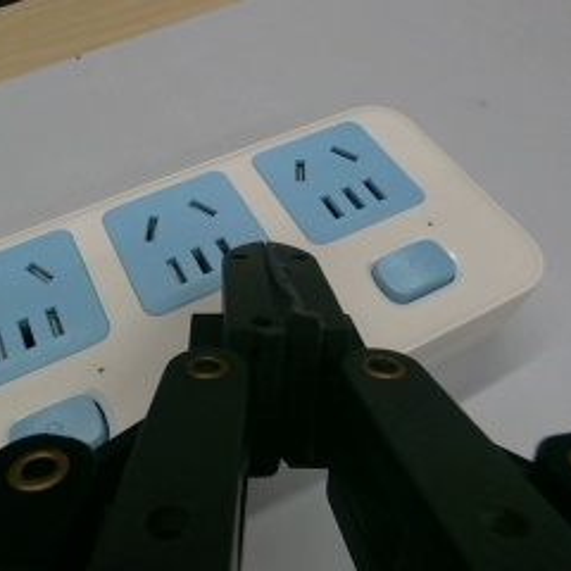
Query: Using depth, how far is the power strip at x=8, y=346 from the blue switch button at x=415, y=267?
A. 3.6 inches
B. 7.4 inches
Result: A.
Query: gripper aperture needed for the blue switch button at x=415, y=267 in inches?
Result: 0.5 inches.
Query: distance from camera to the blue switch button at x=415, y=267?
A. 2.4 inches
B. 4.6 inches
C. 1.2 inches
D. 0.6 inches
Result: B.
Query: Where along the depth axis is the power strip, counting from the camera?
A. 7.1 inches
B. 19.4 inches
C. 4.3 inches
D. 11.8 inches
Result: C.
